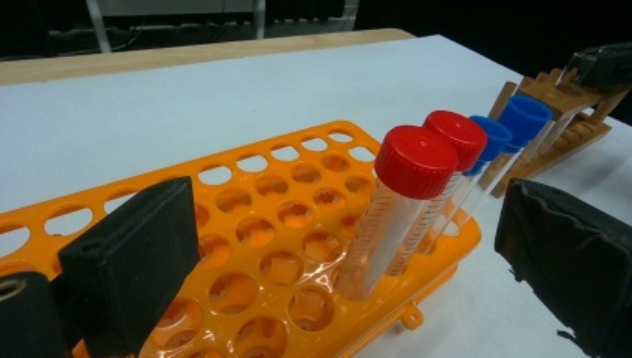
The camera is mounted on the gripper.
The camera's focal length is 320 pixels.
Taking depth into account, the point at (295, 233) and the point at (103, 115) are 223 mm apart.
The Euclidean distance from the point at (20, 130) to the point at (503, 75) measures 587 mm.
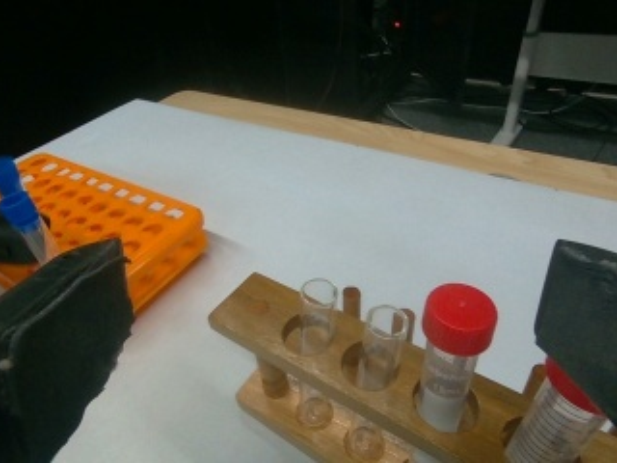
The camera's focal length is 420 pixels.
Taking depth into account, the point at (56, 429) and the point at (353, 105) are 1745 mm apart.
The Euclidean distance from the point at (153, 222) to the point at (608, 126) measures 1897 mm.
